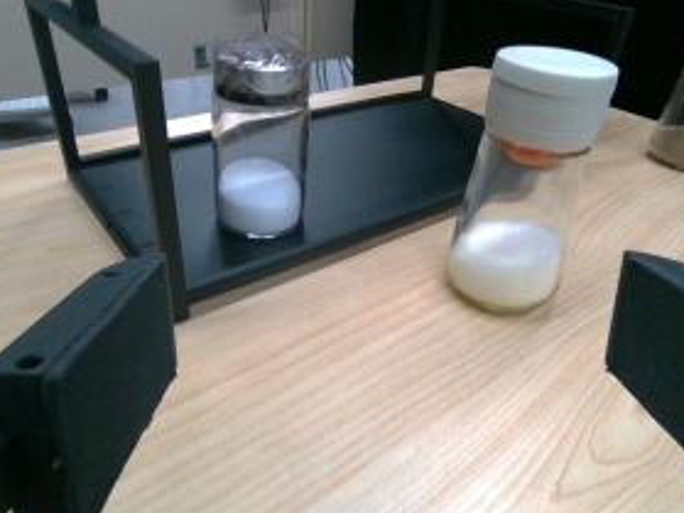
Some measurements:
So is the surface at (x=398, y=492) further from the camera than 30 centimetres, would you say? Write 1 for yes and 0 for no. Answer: 0
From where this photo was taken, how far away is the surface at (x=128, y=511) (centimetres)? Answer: 19.4 centimetres
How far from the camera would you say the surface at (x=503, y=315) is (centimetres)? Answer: 30.5 centimetres
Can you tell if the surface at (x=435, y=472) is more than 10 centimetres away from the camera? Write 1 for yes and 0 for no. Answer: 1
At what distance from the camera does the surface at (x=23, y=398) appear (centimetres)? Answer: 6.2 centimetres
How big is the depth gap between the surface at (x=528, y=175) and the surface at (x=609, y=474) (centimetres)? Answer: 3.9 centimetres
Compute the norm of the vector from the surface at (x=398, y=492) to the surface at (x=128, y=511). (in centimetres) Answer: 10.1 centimetres
